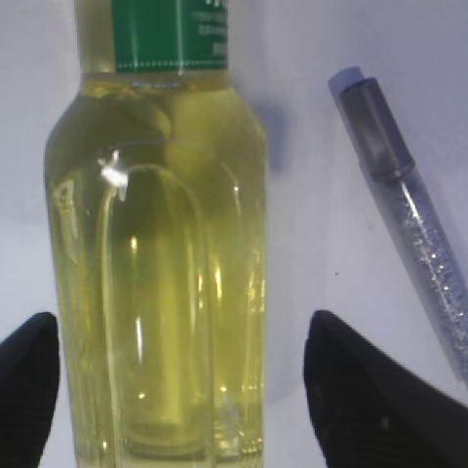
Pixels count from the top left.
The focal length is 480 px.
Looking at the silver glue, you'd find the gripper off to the left in this shot.
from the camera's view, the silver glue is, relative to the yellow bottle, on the right.
